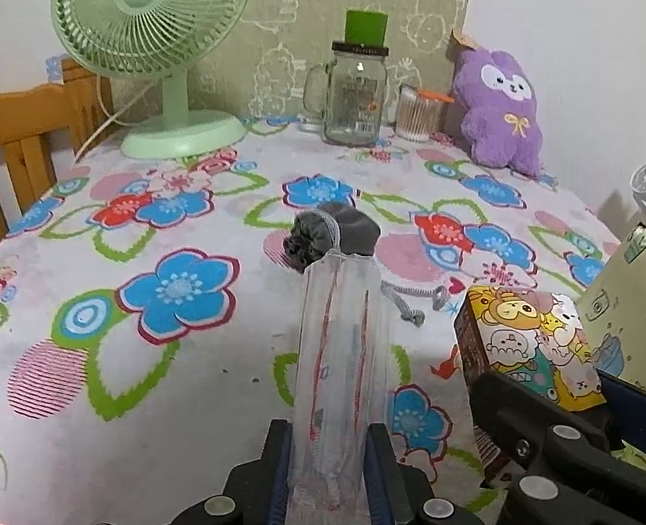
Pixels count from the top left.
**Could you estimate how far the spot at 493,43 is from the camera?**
around 54.7 cm

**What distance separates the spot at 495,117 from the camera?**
around 49.8 cm

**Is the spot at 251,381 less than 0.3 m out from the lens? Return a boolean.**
true

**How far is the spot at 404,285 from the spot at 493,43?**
around 53.7 cm

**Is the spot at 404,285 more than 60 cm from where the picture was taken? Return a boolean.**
false

